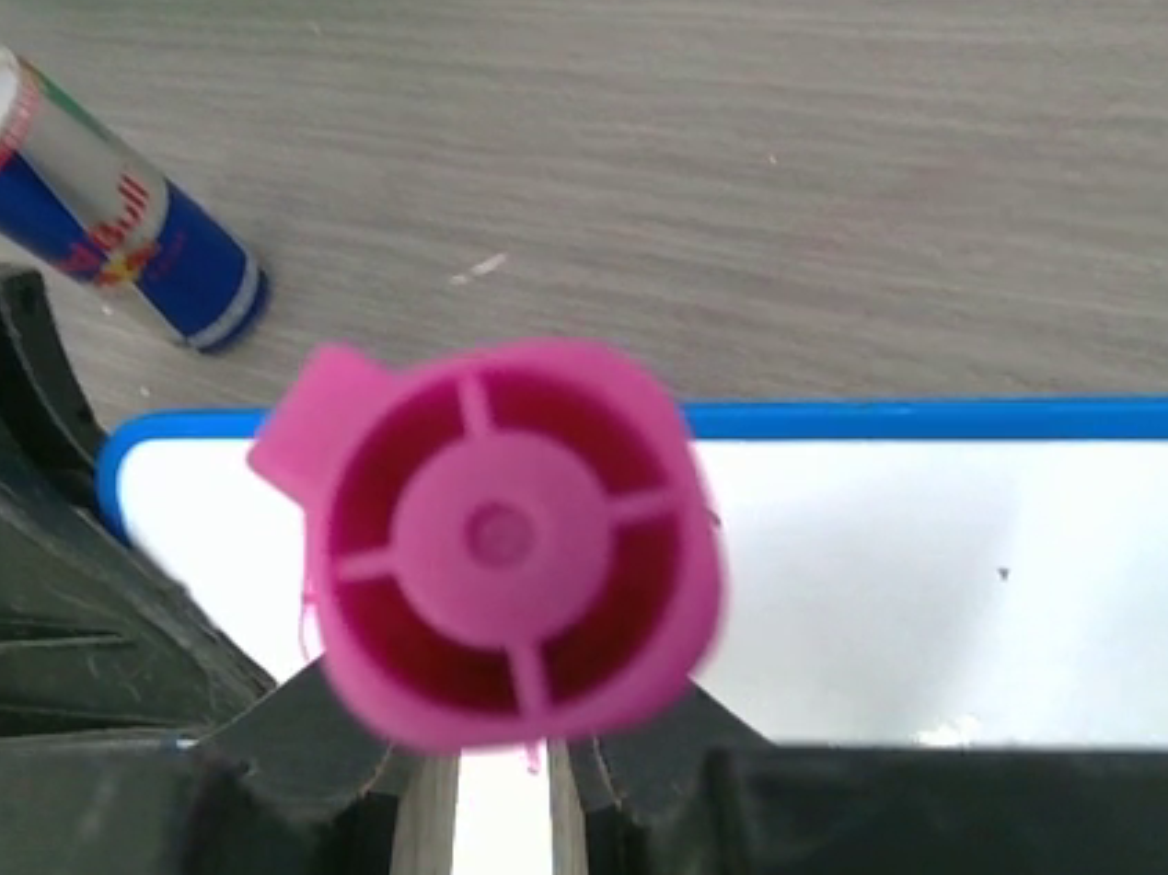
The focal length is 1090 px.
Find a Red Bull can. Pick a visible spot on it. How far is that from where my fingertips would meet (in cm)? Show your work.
Where the fingertips would meet: at (502, 577), depth ≈ 14.9 cm
Red Bull can: at (17, 155), depth ≈ 34.0 cm
Ahead = object depth - fingertip depth = 34.0 - 14.9 = 19.1 cm
Right of the fingertips ≈ -15.7 cm
Down from the fingertips ≈ -11.0 cm
Straight-line distance = √(ahead² + right² + down²) = √(19.1² + (-15.7)² + (-11.0)²) = 27.1 cm
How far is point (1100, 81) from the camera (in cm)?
33.0
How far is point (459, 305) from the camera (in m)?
0.40
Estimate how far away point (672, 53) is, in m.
0.40
